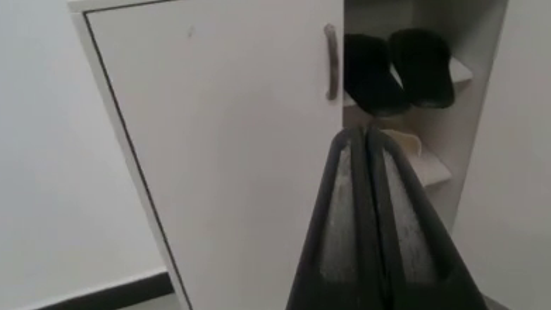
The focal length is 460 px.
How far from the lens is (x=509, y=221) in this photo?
2.258 ft

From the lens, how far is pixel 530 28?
0.523 m

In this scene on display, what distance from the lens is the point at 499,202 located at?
0.683 metres

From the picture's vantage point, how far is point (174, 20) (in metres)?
0.420

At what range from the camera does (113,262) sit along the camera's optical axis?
961 millimetres

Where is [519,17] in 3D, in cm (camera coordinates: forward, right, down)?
(52.5, 29.0, -16.4)

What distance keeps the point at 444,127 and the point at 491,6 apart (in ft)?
0.798

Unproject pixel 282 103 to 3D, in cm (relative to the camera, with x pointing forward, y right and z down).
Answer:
(50.5, 0.9, -5.6)

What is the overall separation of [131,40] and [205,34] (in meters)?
0.063

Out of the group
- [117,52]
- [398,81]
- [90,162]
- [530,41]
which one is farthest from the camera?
[90,162]

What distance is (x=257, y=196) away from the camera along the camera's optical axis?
22.77 inches

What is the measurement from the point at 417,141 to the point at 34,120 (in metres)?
0.622

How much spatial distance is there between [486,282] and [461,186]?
18.9 cm

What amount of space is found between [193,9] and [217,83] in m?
0.078

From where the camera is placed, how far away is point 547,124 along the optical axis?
56.8cm

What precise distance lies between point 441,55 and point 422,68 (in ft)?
0.157

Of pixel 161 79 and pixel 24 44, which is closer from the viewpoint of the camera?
pixel 161 79

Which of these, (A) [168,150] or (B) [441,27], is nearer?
(A) [168,150]

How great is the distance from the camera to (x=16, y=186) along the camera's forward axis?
80.5cm

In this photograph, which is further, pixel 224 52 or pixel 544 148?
pixel 544 148

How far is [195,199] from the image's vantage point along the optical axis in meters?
0.548

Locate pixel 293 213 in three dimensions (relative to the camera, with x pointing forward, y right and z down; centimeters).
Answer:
(61.8, 2.5, 7.8)

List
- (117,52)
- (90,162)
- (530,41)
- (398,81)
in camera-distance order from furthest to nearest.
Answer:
(90,162)
(398,81)
(530,41)
(117,52)
